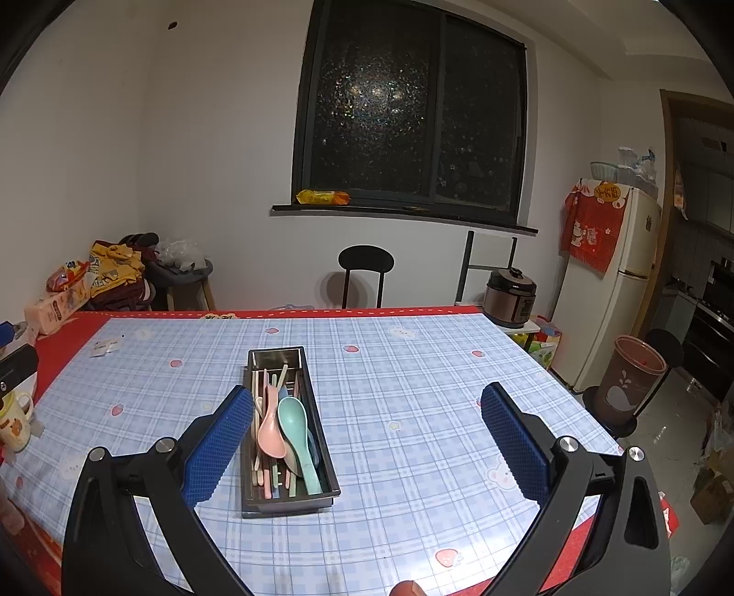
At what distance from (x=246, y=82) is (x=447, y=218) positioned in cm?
126.8

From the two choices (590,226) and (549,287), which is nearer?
(590,226)

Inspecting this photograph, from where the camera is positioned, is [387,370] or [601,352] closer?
[387,370]

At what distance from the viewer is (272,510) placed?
0.231m

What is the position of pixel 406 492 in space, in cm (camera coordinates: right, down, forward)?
(4.9, 22.0, 27.8)

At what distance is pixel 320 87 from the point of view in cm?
111.9

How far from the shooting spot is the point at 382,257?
48.07 inches

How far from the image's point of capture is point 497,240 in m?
1.540

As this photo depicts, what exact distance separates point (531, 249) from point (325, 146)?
4.669 ft

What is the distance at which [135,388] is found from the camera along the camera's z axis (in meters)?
0.359

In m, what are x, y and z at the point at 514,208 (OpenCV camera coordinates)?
(0.992, -0.641, 1.604)

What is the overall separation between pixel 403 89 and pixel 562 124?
3.607 feet

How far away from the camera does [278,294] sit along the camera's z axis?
4.628 ft

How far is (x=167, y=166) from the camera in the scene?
3.324ft

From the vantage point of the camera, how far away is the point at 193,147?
40.12 inches

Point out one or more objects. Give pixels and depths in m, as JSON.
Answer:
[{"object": "checked worktop", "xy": [413, 390], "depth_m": 0.456}, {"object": "mint spoon", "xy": [296, 431], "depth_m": 0.320}, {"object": "pink spoon", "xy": [269, 433], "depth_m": 0.305}, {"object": "metal tray", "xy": [287, 501], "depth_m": 0.220}]

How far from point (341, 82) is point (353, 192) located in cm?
63.3

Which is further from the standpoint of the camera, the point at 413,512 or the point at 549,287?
the point at 549,287
